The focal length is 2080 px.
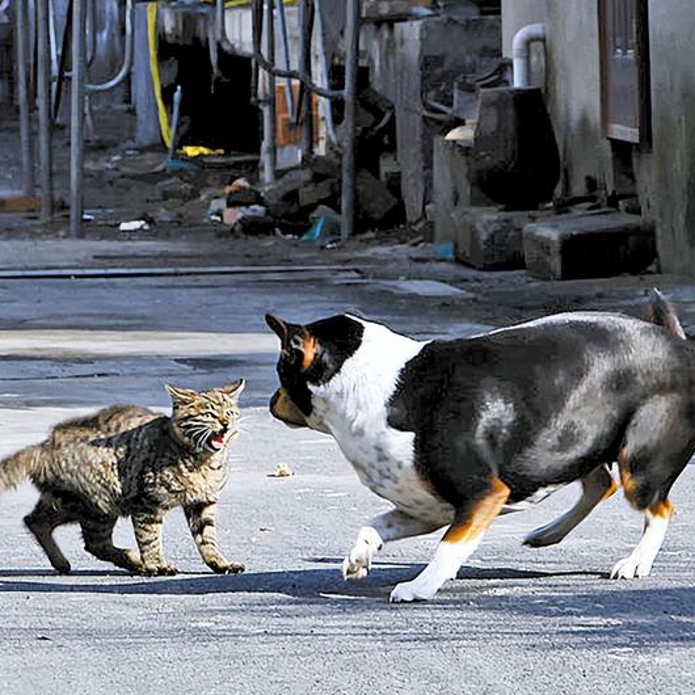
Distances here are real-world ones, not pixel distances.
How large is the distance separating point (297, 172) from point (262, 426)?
12949mm

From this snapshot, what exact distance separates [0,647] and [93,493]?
0.80m

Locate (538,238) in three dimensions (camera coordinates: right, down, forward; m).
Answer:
(1.51, -0.87, 16.47)

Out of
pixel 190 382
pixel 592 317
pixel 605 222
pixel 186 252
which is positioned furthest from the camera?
pixel 186 252

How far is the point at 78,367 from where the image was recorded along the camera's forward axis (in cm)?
1203

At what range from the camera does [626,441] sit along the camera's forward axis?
19.6 ft

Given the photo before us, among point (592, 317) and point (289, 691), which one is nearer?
point (289, 691)

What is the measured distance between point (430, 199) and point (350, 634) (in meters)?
15.5

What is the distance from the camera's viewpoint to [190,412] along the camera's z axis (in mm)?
6140

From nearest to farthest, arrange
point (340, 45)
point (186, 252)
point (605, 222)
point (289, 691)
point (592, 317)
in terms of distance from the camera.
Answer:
point (289, 691), point (592, 317), point (605, 222), point (186, 252), point (340, 45)

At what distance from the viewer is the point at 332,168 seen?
878 inches

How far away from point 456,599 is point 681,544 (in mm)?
1181

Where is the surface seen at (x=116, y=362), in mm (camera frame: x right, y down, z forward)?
(-1361, 89, 12211)

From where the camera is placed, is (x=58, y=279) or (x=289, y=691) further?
(x=58, y=279)

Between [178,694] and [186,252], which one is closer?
[178,694]

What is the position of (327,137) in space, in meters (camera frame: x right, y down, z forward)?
(-0.24, -2.44, 24.16)

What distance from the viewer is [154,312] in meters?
15.0

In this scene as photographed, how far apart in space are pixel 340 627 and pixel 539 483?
72cm

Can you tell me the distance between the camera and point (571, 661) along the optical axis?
518cm

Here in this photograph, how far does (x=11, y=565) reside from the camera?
22.3 feet

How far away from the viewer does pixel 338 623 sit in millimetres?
5716

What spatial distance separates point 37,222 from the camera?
919 inches

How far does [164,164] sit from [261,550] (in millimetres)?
23414
